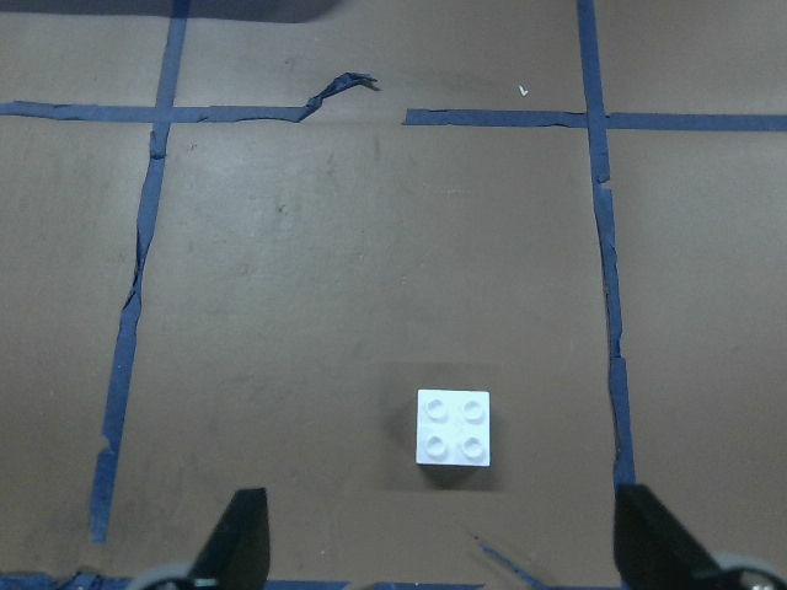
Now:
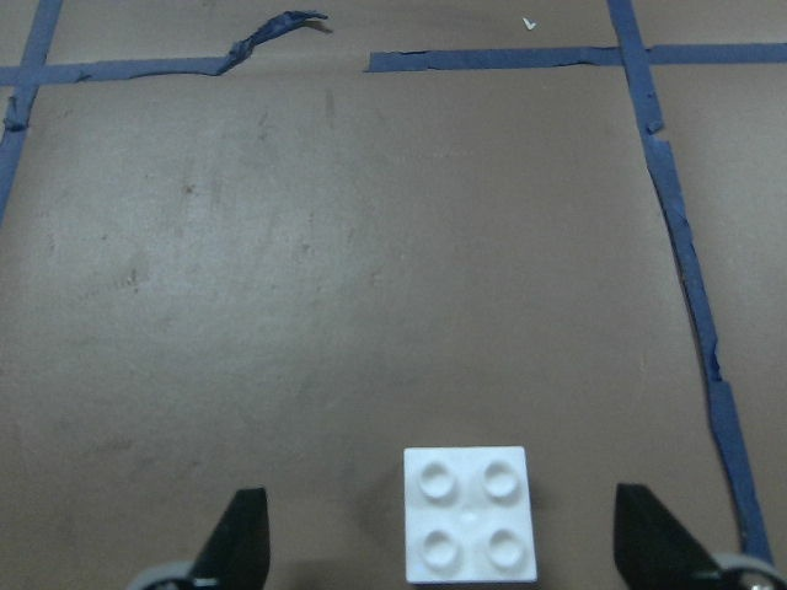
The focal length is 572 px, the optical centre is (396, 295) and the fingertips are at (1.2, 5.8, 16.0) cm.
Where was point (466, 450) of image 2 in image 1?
[455, 392]
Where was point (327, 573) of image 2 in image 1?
[369, 459]
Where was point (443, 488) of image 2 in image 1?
[440, 413]
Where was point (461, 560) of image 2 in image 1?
[447, 453]
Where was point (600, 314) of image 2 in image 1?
[548, 310]
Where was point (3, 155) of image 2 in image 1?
[150, 177]
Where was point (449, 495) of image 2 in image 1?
[443, 417]
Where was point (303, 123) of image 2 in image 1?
[357, 163]
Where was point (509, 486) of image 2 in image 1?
[478, 414]
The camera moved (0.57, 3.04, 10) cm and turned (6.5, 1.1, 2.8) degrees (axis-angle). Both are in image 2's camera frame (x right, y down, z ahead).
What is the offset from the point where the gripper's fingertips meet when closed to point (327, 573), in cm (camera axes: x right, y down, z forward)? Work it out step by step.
Match in image 1: (369, 459)
Lens distortion: small
Corrected for the turn = (369, 459) rotated by (-6.5, -1.1, -2.8) degrees = (367, 534)
Shift in x = 367 - 327 = 40 px
Pixels from centre = 367 - 396 = -29 px
Depth = (focal length × move right - pixels from centre × move ahead) / shift = (572 × 0.57 - (-29) × 10) / 40 = (326.04 - (-290)) / 40 = 616.04 / 40 = 15.4 cm
Right of the camera = (x - centre x) × depth / focal length = (327 - 396) × 15.4 / 572 = -1.9 cm
Down from the camera = (y - centre y) × depth / focal length = (573 - 295) × 15.4 / 572 = 7.5 cm
From the fingertips = (right, down, depth) - fingertips = (-1.9, 7.5, 15.4) - (1.2, 5.8, 16.0) = (-3.1, 1.7, -0.6) cm
Would closing now pinch that exact spot? maybe
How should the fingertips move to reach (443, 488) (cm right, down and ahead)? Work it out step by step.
Match in image 1: (440, 413)
Lens distortion: small
Corrected for the turn = (440, 413) rotated by (-6.5, -1.1, -2.8) degrees = (438, 480)
Shift in y = 480 - 488 = -8 px, too small to triangulate
Estimated depth ≈ 14.5 cm
Right of the camera = (x - centre x) × depth / focal length = (443 - 396) × 14.5 / 572 = 1.2 cm
Down from the camera = (y - centre y) × depth / focal length = (488 - 295) × 14.5 / 572 = 4.9 cm
From the fingertips = (right, down, depth) - fingertips = (1.2, 4.9, 14.5) - (1.2, 5.8, 16.0) = (0.0, -0.9, -1.5) cm
Would closing now pinch that exact spot? maybe
